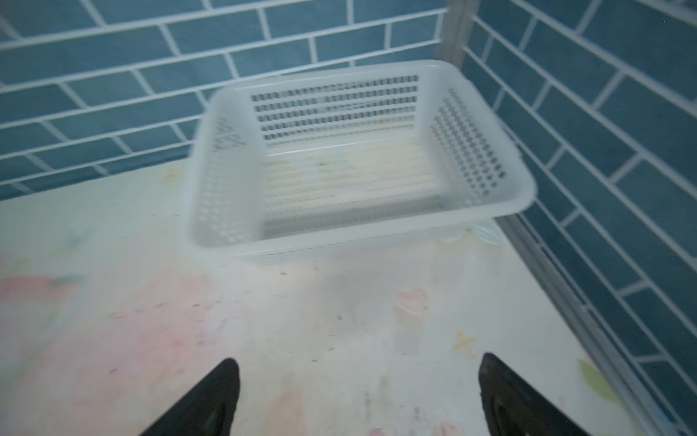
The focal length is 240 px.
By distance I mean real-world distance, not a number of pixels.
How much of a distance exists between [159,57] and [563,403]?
0.612 metres

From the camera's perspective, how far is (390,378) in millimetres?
252

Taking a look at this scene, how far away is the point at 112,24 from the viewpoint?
1.004ft

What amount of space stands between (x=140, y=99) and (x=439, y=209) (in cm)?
47.7

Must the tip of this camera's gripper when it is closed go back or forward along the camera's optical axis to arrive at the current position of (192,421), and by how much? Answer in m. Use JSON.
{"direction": "back", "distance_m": 0.027}

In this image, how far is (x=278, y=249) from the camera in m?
0.224

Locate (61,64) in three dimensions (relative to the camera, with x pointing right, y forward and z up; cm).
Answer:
(-38.1, 32.1, 19.7)

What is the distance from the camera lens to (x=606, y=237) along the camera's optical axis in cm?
28.0

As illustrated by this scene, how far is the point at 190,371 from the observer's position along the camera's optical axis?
263 millimetres

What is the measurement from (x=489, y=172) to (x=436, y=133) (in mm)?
130

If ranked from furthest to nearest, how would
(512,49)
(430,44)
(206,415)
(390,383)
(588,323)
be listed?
(430,44), (512,49), (588,323), (390,383), (206,415)

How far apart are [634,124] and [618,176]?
48 millimetres

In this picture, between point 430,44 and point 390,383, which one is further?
point 430,44

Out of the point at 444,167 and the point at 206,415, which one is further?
the point at 444,167

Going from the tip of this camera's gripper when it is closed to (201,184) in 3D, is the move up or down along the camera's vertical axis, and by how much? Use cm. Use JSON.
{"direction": "up", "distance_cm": 9.2}

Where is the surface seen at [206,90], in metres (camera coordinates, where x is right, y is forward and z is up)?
(-0.233, 0.390, 0.200)

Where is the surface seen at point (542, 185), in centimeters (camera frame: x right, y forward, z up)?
(26.0, 33.8, 5.2)

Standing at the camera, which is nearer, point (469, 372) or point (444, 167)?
point (469, 372)

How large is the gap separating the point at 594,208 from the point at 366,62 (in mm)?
380

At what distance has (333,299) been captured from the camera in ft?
0.971

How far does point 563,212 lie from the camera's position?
0.319 metres

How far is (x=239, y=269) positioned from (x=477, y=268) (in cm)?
30.5

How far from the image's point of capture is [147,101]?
1.246ft

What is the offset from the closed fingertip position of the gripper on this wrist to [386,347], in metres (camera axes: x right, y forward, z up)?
(0.036, 0.173, -0.073)

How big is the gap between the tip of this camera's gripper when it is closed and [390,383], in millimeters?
189

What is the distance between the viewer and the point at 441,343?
266 mm

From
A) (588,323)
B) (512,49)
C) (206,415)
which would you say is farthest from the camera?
(512,49)
